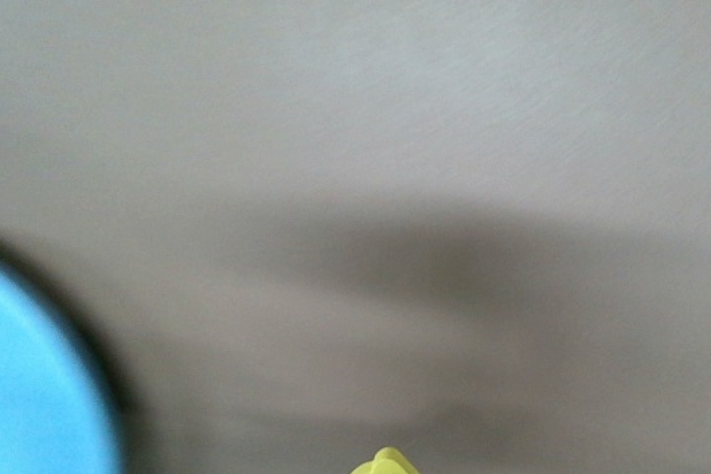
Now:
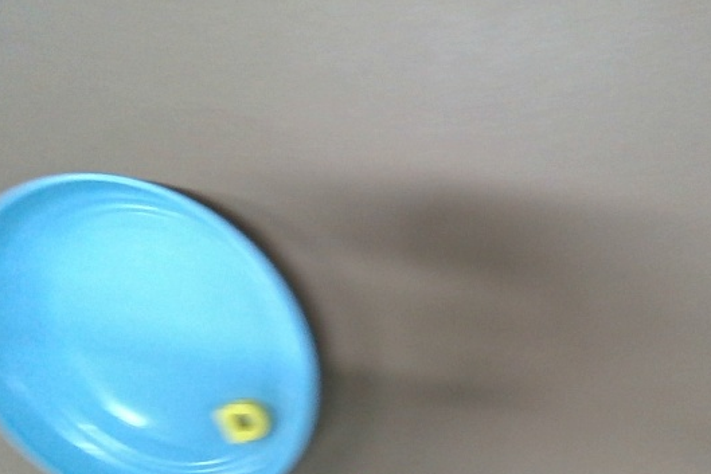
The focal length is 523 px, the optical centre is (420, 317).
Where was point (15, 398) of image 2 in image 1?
out of view
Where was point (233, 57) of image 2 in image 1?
[10, 65]
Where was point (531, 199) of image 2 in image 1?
[380, 250]
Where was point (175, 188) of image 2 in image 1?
out of view
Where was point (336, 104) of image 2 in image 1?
[141, 129]
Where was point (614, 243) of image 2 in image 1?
[482, 306]
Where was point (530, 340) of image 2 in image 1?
[389, 417]
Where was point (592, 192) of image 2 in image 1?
[451, 244]
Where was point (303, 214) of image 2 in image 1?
[110, 259]
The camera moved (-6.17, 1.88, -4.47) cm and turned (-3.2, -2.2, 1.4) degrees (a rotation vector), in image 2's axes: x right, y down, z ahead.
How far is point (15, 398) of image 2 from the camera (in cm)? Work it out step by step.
In image 1: out of view, so can't triangulate
Estimated depth ≈ 29.9 cm
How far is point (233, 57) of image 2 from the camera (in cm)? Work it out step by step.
In image 1: (10, 65)
Lens distortion: small
Corrected for the turn = (10, 65) rotated by (3.2, 2.2, -1.4) degrees = (24, 46)
Disparity in x = 24 - 233 = -209 px
Pixels from centre = 24 - 420 = -396 px
Depth = (focal length × move right - pixels from centre × move ahead) / disparity = (523 × (-6.17) - (-396) × (-4.47)) / (-209) = (-3226.91 - 1770.12) / (-209) = -4997.03 / (-209) = 23.9 cm
